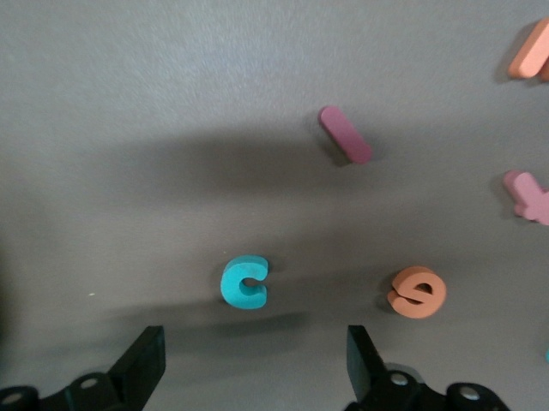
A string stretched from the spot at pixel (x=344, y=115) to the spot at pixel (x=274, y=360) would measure 12.7 cm.
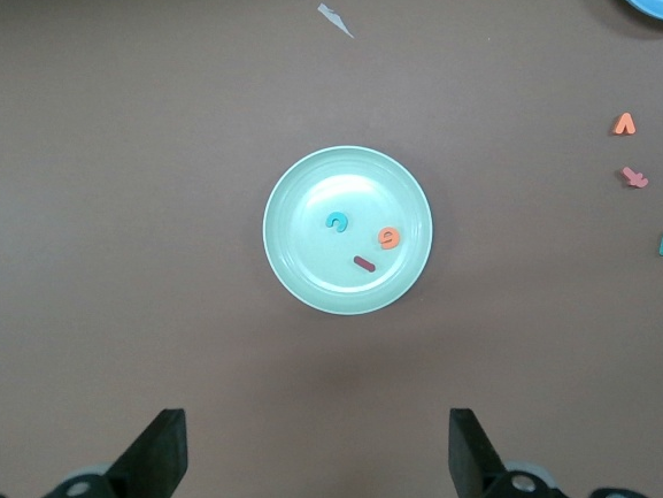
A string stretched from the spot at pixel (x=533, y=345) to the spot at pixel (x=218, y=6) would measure 56.1 cm.
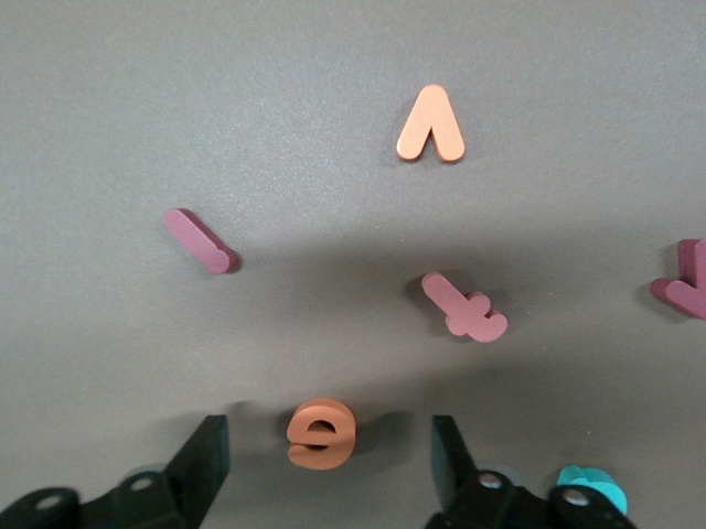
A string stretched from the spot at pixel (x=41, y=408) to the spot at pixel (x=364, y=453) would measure 12.5 cm.
